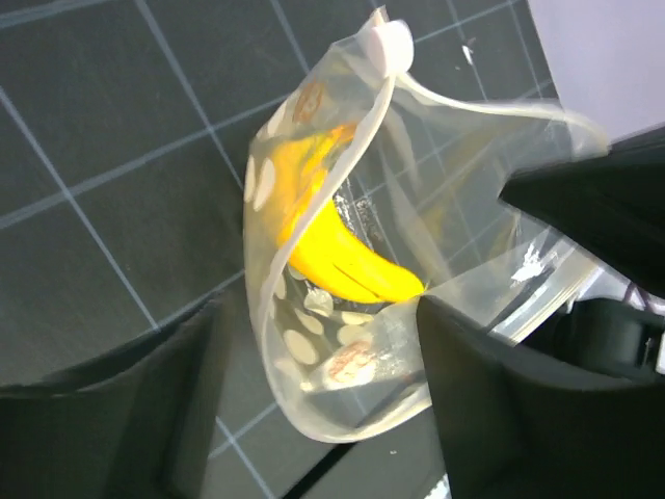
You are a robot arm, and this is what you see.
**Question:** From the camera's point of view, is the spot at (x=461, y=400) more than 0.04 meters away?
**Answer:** yes

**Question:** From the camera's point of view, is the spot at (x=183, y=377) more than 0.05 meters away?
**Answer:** yes

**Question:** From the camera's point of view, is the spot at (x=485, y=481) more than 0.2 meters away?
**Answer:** no

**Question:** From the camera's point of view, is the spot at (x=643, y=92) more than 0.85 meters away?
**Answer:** no

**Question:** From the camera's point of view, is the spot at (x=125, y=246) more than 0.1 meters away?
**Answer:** yes

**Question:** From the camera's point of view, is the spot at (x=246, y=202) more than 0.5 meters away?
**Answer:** no

